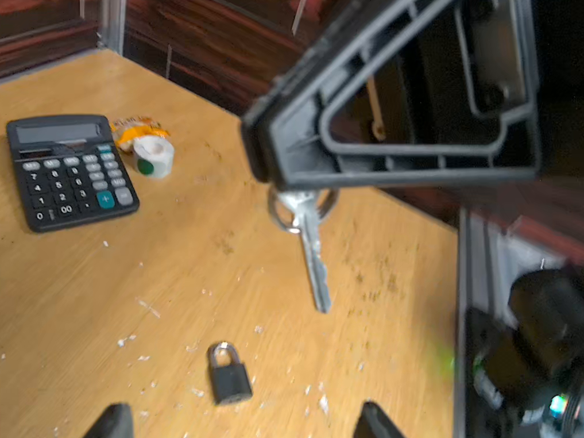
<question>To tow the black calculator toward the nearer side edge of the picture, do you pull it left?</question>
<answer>yes</answer>
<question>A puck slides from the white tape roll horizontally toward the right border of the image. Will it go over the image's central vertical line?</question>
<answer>yes</answer>
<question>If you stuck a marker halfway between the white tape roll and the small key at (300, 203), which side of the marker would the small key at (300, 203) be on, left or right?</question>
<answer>right</answer>
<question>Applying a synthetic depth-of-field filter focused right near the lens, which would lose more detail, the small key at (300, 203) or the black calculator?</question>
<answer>the black calculator</answer>
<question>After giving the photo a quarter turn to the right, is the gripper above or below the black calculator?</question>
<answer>below</answer>
